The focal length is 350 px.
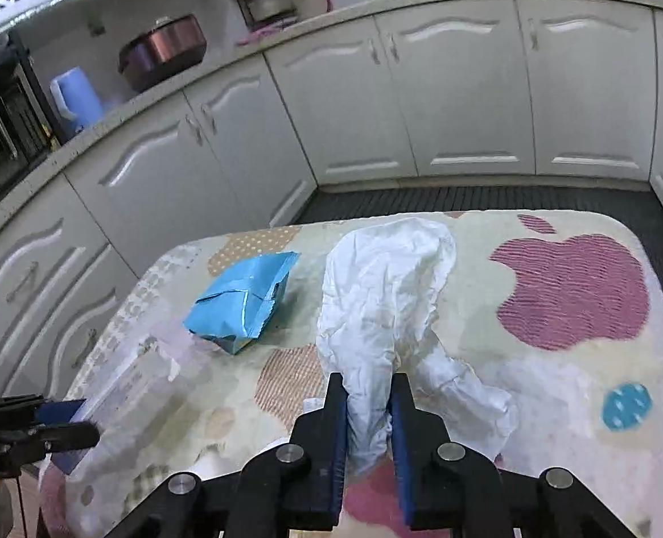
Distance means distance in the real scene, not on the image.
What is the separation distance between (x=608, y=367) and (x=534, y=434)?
6.4 cm

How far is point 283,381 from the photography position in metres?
0.236

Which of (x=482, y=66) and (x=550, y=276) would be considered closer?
(x=550, y=276)

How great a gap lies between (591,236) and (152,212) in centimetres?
91.8

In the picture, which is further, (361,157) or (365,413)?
(361,157)

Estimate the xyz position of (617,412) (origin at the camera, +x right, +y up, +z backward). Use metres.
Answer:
(0.154, -0.075, -0.131)

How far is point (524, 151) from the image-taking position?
1.055m

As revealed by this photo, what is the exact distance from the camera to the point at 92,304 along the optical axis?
686 millimetres

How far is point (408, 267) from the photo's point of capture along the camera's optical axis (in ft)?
0.407

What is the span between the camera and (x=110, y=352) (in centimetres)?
35.2

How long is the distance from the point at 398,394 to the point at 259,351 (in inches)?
7.38

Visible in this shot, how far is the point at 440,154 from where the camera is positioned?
1211 mm

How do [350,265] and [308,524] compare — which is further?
[350,265]

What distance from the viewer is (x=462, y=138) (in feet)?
3.690

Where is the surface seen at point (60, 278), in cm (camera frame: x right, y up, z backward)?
(-60.4, -0.7, -61.1)

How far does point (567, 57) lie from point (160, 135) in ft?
3.947

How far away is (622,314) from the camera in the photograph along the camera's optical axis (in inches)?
6.78

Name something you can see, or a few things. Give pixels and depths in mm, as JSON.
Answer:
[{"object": "pastel tablecloth", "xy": [574, 291], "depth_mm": 203}, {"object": "crumpled white paper", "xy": [386, 291], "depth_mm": 122}]
